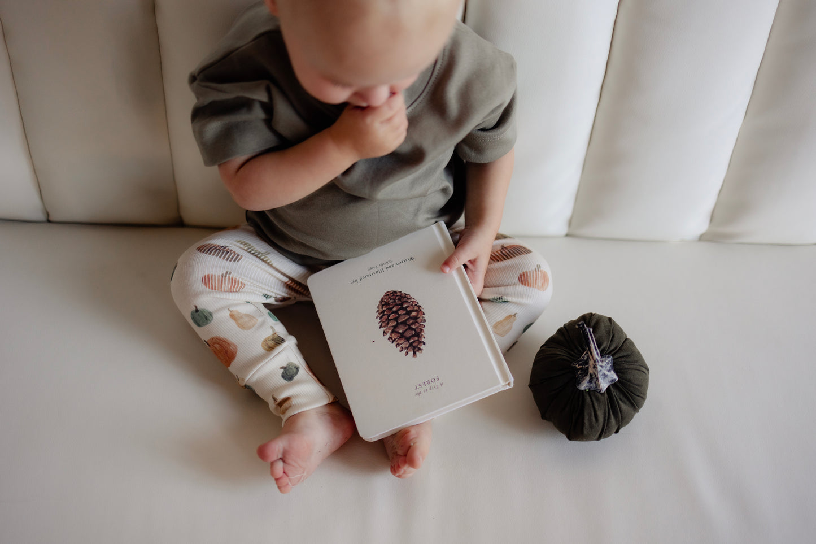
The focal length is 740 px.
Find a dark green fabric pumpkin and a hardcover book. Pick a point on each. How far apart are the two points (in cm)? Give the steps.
Dark green fabric pumpkin: at (574, 373), depth ≈ 73.1 cm
Hardcover book: at (406, 333), depth ≈ 74.6 cm
Offset across the image ≈ 17.0 cm
Depth offset = 74.6 - 73.1 = 1.5 cm
Distance = √(offset across the image² + depth offset²) = √(17.0² + 1.5²) = 17.1 cm
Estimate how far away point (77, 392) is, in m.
0.754
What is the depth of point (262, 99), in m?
0.666
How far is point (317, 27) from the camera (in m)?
0.534
